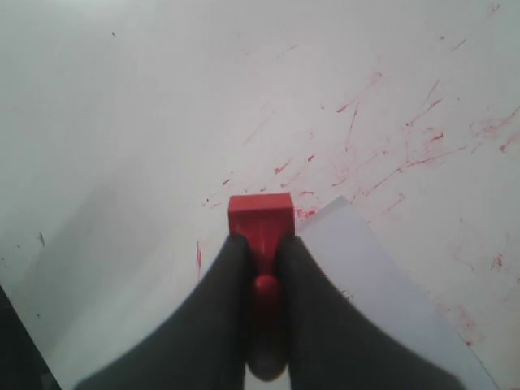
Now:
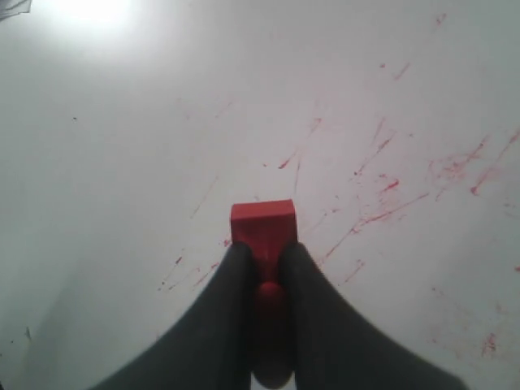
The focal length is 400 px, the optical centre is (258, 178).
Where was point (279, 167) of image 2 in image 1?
[337, 111]
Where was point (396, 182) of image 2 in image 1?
[441, 135]
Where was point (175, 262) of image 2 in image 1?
[222, 183]
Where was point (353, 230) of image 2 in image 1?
[399, 169]
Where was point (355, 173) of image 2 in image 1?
[407, 124]
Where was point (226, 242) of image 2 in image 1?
[276, 170]
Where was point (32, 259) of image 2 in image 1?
[51, 169]
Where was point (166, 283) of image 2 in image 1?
[209, 202]
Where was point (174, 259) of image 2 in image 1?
[220, 181]
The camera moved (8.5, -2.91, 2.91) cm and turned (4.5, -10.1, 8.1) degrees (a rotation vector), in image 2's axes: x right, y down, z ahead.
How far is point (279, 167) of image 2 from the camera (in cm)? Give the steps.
Same point in image 1: (337, 111)
Lens distortion: small
With the camera's turn undone = (337, 111) rotated by (-4.5, 10.1, -8.1) degrees = (403, 124)
Shift in x = 403 − 279 = 124 px
Pixels from centre = 403 − 258 = 145 px
Depth = (focal length × move right − pixels from centre × move ahead) ÷ shift = (400 × 8.5 − 145 × 2.91) ÷ 124 = (3400 − 421.95) ÷ 124 = 2978.05 ÷ 124 = 24.0 cm
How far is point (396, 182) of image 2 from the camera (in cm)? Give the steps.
Same point in image 1: (441, 135)
Lens distortion: small
With the camera's turn undone = (441, 135) rotated by (-4.5, 10.1, -8.1) degrees = (526, 131)
Shift in x = 526 − 396 = 130 px
Pixels from centre = 526 − 258 = 268 px
Depth = (focal length × move right − pixels from centre × move ahead) ÷ shift = (400 × 8.5 − 268 × 2.91) ÷ 130 = (3400 − 779.88) ÷ 130 = 2620.12 ÷ 130 = 20.2 cm
